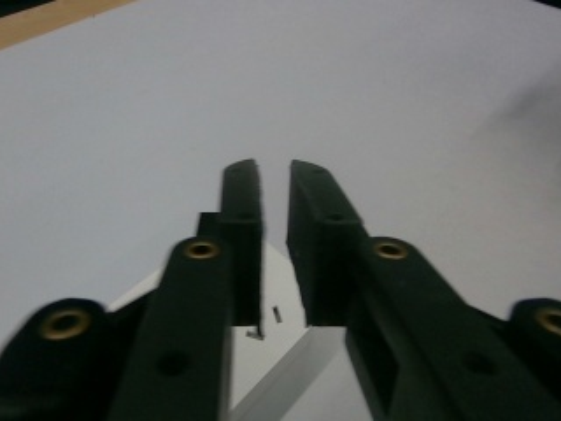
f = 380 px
<question>For this image, determine the depth of the power strip near (272, 356).
Options: 0.157 metres | 0.291 metres</question>
<answer>0.157 metres</answer>
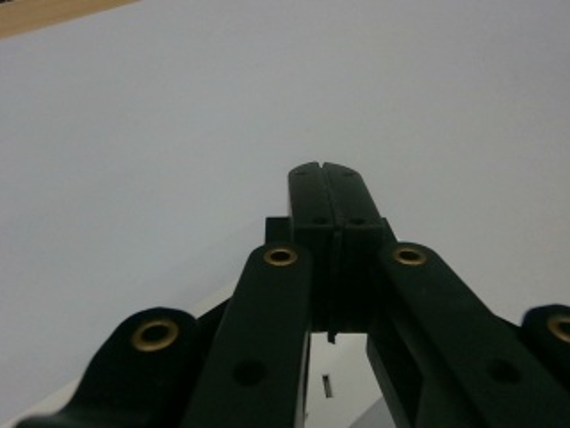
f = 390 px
<question>For this image, determine the depth of point (166, 129).
Options: 0.125 metres | 0.253 metres</question>
<answer>0.253 metres</answer>
